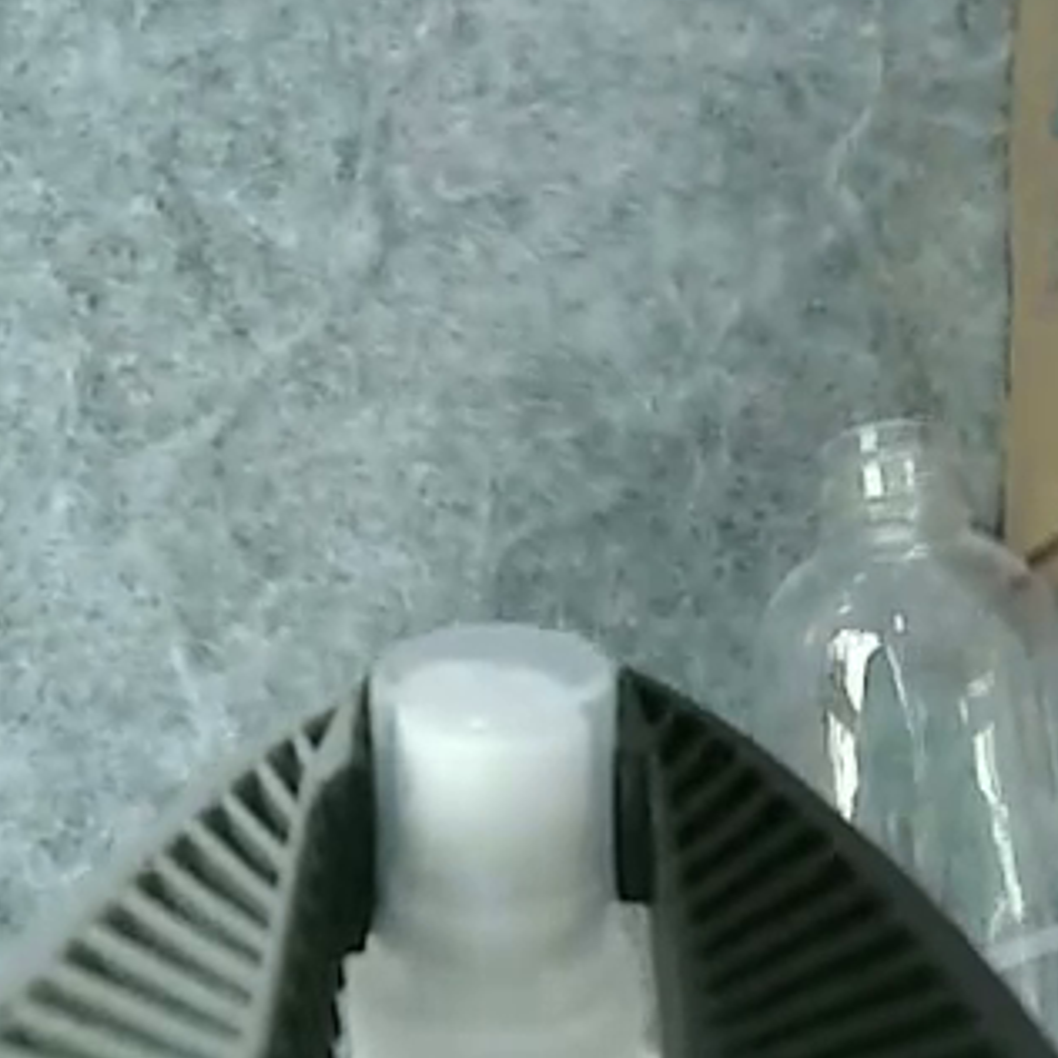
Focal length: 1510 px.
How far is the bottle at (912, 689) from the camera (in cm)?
22.8
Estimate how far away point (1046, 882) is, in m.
0.218
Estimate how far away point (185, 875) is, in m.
0.107
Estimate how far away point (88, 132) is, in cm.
26.4
